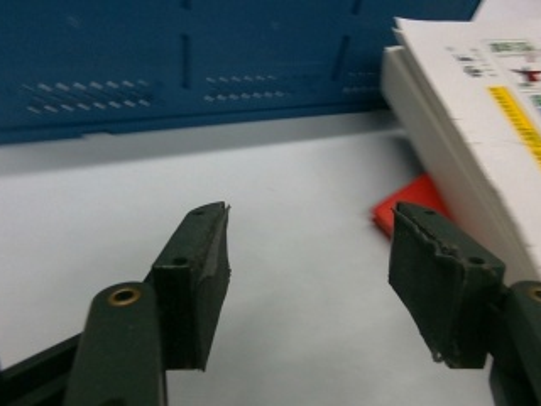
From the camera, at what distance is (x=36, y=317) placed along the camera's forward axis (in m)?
0.109

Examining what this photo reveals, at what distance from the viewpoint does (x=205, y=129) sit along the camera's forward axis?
0.184m

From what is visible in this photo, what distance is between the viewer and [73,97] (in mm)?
157

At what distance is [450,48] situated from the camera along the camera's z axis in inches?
6.44

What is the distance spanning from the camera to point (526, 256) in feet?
0.378

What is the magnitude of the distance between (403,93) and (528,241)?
0.087 meters

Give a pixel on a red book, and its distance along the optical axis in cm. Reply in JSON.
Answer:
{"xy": [418, 193], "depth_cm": 15.6}

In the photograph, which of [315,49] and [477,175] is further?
[315,49]

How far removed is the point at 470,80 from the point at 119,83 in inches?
5.96

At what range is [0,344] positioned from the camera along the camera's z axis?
0.337ft

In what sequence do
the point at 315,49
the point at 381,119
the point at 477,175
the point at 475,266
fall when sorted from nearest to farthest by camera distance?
the point at 475,266
the point at 477,175
the point at 315,49
the point at 381,119

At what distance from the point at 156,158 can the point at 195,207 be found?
0.033 metres

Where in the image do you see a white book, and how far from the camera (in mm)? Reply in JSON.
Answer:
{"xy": [533, 142], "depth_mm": 137}

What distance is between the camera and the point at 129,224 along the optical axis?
13.7 centimetres

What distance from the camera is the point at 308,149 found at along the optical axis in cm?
18.6

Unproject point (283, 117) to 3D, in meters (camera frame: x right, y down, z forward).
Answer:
(0.007, -0.047, 0.203)

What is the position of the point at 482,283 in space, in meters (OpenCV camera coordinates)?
(0.040, 0.015, 0.067)

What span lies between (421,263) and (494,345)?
0.021 meters

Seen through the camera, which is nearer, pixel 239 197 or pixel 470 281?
pixel 470 281

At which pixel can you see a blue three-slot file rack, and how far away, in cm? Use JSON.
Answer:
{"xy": [178, 70], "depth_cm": 16.5}
